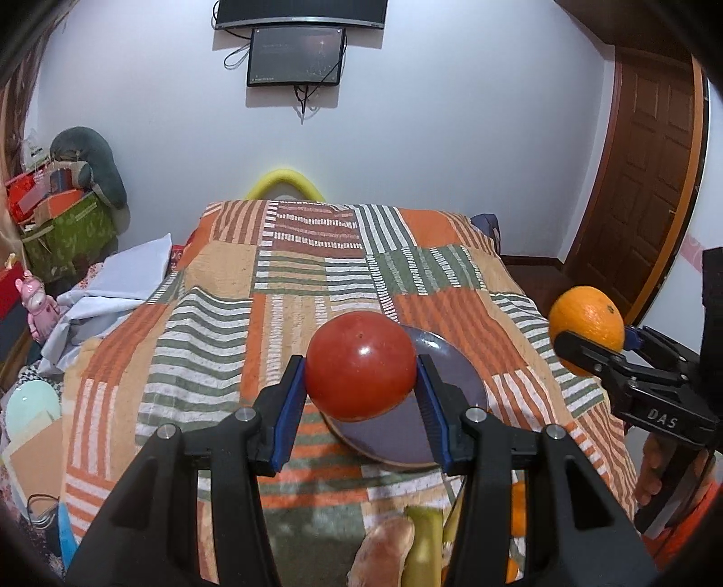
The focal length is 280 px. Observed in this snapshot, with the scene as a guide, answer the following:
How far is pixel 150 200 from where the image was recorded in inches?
41.88

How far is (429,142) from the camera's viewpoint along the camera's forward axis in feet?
4.02

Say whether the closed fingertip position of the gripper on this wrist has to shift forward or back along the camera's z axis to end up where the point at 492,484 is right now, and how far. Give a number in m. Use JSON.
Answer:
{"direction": "back", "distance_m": 0.084}

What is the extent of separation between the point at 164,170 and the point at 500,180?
1.84 metres

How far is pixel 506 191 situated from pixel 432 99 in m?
0.74

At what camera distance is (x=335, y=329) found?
11.0cm

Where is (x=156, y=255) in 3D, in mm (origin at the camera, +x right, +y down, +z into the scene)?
(-571, -98, 609)

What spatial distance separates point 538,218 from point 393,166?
1156mm

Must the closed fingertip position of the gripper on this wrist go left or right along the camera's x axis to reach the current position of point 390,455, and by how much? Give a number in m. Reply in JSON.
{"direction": "right", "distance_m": 0.025}

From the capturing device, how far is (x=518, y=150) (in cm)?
130.6

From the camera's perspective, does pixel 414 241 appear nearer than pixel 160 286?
No

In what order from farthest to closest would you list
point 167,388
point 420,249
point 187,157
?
point 187,157, point 420,249, point 167,388

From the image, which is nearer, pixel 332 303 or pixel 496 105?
pixel 332 303

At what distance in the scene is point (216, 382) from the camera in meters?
0.27

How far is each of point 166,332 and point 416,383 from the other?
0.31 metres

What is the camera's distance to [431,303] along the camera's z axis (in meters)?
0.44

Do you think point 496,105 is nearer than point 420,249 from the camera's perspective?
No

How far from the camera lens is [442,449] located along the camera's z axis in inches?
2.57

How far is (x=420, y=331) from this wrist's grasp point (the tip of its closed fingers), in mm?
244

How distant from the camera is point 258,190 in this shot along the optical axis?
46.28 inches

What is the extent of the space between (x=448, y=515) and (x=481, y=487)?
0.22 metres

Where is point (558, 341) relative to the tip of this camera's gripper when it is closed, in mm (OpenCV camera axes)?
(127, -2, 15)

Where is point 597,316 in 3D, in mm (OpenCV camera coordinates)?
(154, 17, 134)

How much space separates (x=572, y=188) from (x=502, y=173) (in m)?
0.75

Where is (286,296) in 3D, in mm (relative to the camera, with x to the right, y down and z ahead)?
(-117, 8, 414)

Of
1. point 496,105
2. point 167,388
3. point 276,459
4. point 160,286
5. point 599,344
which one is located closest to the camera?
point 276,459

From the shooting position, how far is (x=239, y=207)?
54.0 centimetres
